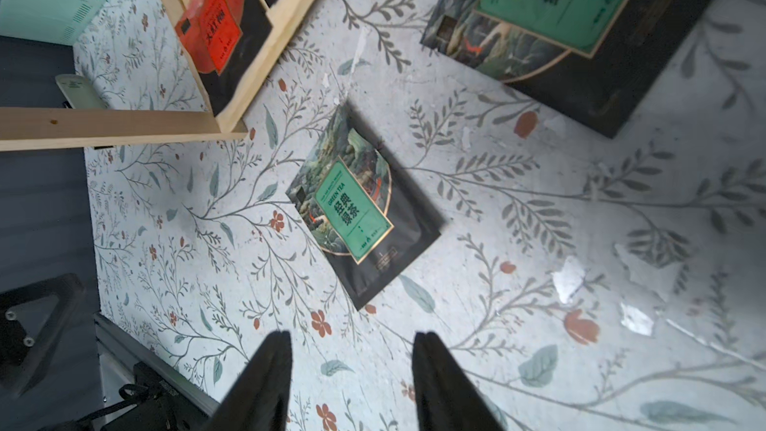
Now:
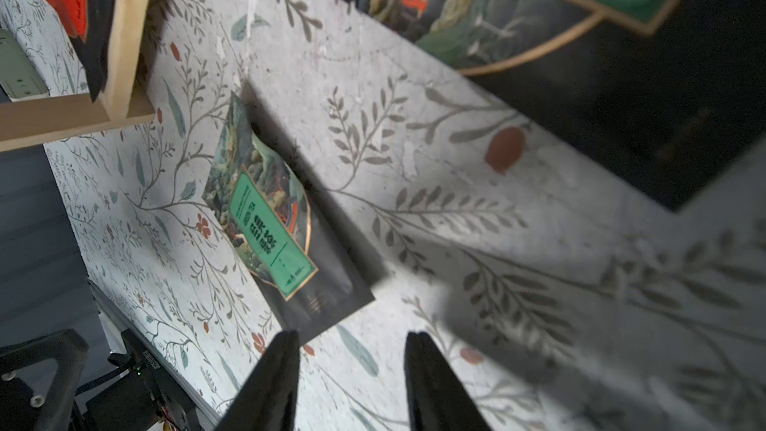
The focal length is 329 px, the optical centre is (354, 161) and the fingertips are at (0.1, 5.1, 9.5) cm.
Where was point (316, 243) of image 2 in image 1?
[392, 206]
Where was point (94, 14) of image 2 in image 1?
[237, 55]
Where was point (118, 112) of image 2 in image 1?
[229, 125]
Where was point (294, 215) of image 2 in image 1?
[378, 186]
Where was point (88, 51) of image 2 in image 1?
[220, 81]
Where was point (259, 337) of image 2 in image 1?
[320, 313]
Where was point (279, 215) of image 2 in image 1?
[365, 189]
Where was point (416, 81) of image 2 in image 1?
[472, 91]
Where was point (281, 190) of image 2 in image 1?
[369, 170]
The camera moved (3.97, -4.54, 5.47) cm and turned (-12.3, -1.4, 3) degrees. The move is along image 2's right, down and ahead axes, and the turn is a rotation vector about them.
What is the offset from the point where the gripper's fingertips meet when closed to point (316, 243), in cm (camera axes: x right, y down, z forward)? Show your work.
In image 1: (392, 206)
Lens distortion: small
With the camera's turn undone = (392, 206) rotated by (12.3, 1.4, -3) degrees = (400, 133)
Shift in y = 133 - 243 = -110 px
Pixels from centre = 133 - 161 = -28 px
Depth = (focal length × move down - pixels from centre × move ahead) / shift = (329 × (-4.54) - (-28) × 5.47) / (-110) = (-1493.66 - (-153.16)) / (-110) = -1340.5 / (-110) = 12.2 cm
Right of the camera ≈ -1.4 cm
Down from the camera ≈ 2.8 cm
Offset = (right, down, depth) - fingertips = (-1.4, 2.8, 12.2) - (0.1, 5.1, 9.5) = (-1.5, -2.3, 2.7) cm
Between the fingers? no
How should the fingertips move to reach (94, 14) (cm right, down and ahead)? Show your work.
In image 1: (237, 55)
Lens distortion: small
With the camera's turn undone = (237, 55) rotated by (12.3, 1.4, -3) degrees = (227, -22)
Shift in x = 227 - 94 = 133 px
Pixels from centre = 227 - 354 = -127 px
Depth = (focal length × move right - pixels from centre × move ahead) / shift = (329 × 3.97 - (-127) × 5.47) / 133 = (1306.13 - (-694.69)) / 133 = 2000.82 / 133 = 15.0 cm
Right of the camera ≈ -11.9 cm
Down from the camera ≈ -6.3 cm
Offset = (right, down, depth) - fingertips = (-11.9, -6.3, 15.0) - (0.1, 5.1, 9.5) = (-12.0, -11.4, 5.5) cm
Between the fingers? no
